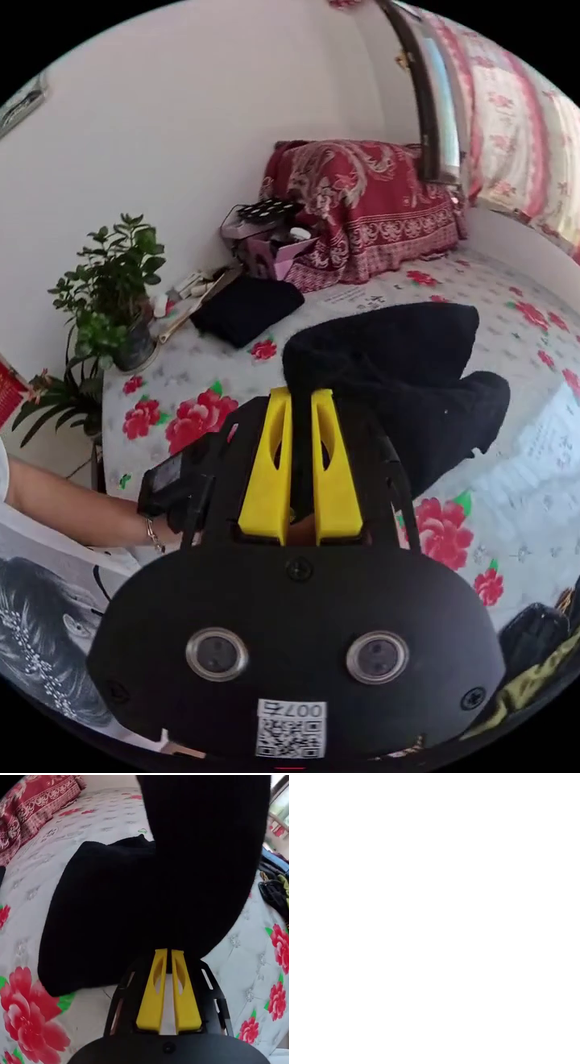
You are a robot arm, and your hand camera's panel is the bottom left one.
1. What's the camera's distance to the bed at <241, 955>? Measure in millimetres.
237 millimetres
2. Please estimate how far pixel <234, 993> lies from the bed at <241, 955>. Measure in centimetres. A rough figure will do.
10 centimetres
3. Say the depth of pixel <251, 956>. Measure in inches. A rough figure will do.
9 inches
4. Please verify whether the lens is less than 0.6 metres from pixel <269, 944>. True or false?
true
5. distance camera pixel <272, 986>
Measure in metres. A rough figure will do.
0.20 metres
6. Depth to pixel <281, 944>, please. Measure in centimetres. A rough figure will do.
27 centimetres
